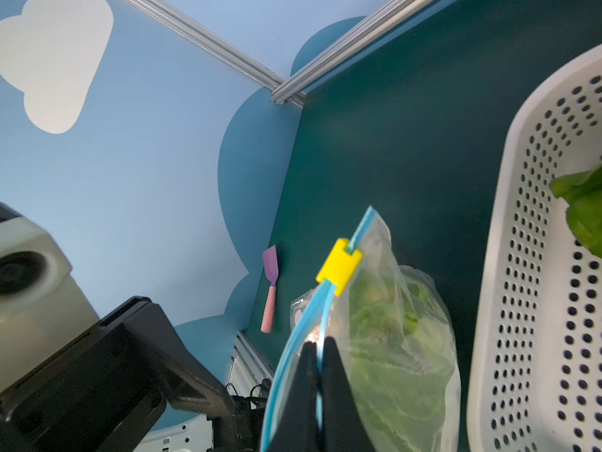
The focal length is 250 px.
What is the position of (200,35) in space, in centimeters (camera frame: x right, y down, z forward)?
(-26.1, -46.3, 64.4)

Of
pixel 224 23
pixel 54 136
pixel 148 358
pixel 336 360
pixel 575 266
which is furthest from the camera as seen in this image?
pixel 224 23

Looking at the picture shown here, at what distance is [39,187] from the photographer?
550 millimetres

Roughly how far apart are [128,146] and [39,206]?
209mm

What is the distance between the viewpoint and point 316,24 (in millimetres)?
550

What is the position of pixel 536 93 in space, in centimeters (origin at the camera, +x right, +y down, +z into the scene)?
(20.9, -11.0, 21.2)

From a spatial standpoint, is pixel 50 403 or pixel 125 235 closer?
pixel 50 403

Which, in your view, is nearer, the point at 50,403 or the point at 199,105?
the point at 50,403

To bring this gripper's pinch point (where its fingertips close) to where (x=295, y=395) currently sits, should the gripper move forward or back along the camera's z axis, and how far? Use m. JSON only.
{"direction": "back", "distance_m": 0.025}

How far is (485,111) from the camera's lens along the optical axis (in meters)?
0.324

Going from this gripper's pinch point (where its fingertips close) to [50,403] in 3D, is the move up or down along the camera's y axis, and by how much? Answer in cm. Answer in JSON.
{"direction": "down", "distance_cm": 2.8}

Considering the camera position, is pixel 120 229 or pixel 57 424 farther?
pixel 120 229

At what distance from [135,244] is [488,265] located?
72.3cm

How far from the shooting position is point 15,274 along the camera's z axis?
107 mm

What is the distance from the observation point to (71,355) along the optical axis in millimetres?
133

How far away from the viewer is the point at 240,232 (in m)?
0.780

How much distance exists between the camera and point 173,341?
0.490 feet

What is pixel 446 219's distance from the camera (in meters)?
0.338

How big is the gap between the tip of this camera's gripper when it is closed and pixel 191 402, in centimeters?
10.3

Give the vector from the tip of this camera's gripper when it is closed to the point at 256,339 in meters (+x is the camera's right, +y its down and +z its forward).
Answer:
(-0.127, 0.240, 0.612)

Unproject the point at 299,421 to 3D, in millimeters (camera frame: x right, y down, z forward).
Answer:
(0, 44, 64)

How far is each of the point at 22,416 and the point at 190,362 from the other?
0.063 m

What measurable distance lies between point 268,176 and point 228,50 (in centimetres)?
33.7

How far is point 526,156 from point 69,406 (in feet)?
1.173

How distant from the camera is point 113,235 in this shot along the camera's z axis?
0.627 m

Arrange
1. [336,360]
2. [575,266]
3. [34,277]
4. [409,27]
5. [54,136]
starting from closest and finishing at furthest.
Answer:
[336,360] < [34,277] < [575,266] < [409,27] < [54,136]

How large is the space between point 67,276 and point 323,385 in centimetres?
13.1
